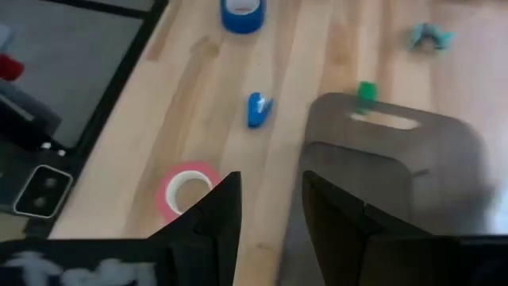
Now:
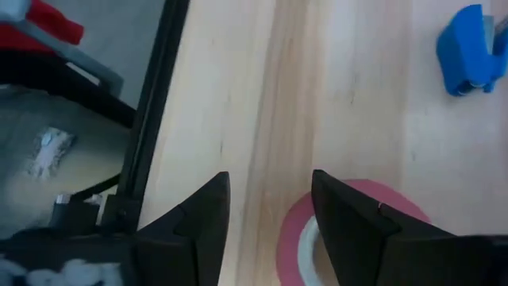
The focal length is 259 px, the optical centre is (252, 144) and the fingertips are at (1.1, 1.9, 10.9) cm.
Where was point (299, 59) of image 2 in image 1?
[188, 103]
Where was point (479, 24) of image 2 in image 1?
[257, 100]
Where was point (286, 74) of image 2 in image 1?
[180, 109]
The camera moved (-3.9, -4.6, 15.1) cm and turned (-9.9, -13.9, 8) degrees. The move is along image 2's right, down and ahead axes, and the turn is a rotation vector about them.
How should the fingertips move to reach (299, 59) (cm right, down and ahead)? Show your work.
In image 1: (188, 103)
Lens distortion: small
Corrected for the turn = (188, 103) rotated by (9.9, 13.9, -8) degrees = (243, 63)
Disparity in x = 243 - 299 = -56 px
Pixels from centre = 243 - 252 = -9 px
Depth = (focal length × move right - pixels from centre × move ahead) / disparity = (259 × (-3.9) - (-9) × 15.1) / (-56) = (-1010.1 - (-135.9)) / (-56) = -874.2 / (-56) = 15.6 cm
Right of the camera = (x - centre x) × depth / focal length = (299 - 252) × 15.6 / 259 = 2.8 cm
Down from the camera = (y - centre y) × depth / focal length = (59 - 144) × 15.6 / 259 = -5.1 cm
From the fingertips = (right, down, depth) - fingertips = (2.8, -5.1, 15.6) - (1.1, 1.9, 10.9) = (1.7, -7.0, 4.7) cm
Between the fingers? no
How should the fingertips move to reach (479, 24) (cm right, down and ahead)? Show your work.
In image 1: (257, 100)
Lens distortion: small
Corrected for the turn = (257, 100) rotated by (9.9, 13.9, -8) degrees = (313, 45)
Disparity in x = 313 - 479 = -166 px
Pixels from centre = 313 - 252 = 61 px
Depth = (focal length × move right - pixels from centre × move ahead) / disparity = (259 × (-3.9) - 61 × 15.1) / (-166) = (-1010.1 - 921.1) / (-166) = -1931.2 / (-166) = 11.6 cm
Right of the camera = (x - centre x) × depth / focal length = (479 - 252) × 11.6 / 259 = 10.2 cm
Down from the camera = (y - centre y) × depth / focal length = (24 - 144) × 11.6 / 259 = -5.4 cm
From the fingertips = (right, down, depth) - fingertips = (10.2, -5.4, 11.6) - (1.1, 1.9, 10.9) = (9.1, -7.3, 0.7) cm
Between the fingers? no
